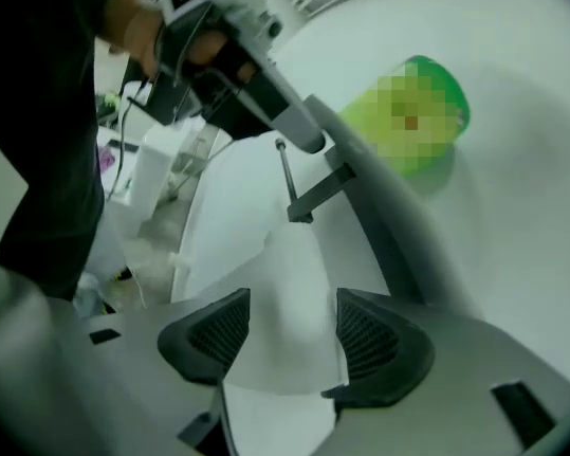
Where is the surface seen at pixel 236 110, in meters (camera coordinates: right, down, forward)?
(-0.051, -0.118, 0.134)

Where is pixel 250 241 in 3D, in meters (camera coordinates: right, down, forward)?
(-0.076, 0.030, 0.343)

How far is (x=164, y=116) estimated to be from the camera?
0.099 m

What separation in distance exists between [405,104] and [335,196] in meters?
0.141

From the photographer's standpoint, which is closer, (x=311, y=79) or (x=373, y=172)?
(x=373, y=172)

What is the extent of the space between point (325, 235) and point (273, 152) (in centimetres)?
30.1

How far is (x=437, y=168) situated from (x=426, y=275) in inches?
6.04

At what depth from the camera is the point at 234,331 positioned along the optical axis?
0.086 metres

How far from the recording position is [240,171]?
1.769ft

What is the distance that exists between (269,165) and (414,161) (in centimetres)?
33.8

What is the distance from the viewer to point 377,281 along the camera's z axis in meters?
0.147

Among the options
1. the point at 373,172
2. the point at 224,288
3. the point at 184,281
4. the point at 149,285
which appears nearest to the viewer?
the point at 373,172

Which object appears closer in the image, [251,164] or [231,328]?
[231,328]

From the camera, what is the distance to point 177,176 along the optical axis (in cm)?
116.8

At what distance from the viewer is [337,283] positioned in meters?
0.179

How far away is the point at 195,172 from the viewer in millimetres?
1304

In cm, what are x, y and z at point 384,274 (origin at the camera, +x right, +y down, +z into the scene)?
(9.3, 4.6, 13.5)

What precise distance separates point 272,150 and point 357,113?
33.5 cm

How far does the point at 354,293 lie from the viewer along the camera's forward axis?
8.0 cm

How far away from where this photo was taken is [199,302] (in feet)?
1.445

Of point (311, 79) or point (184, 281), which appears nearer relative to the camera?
point (311, 79)

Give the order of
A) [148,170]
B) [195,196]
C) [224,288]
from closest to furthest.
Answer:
[224,288] < [148,170] < [195,196]

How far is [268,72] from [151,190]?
66.9 centimetres
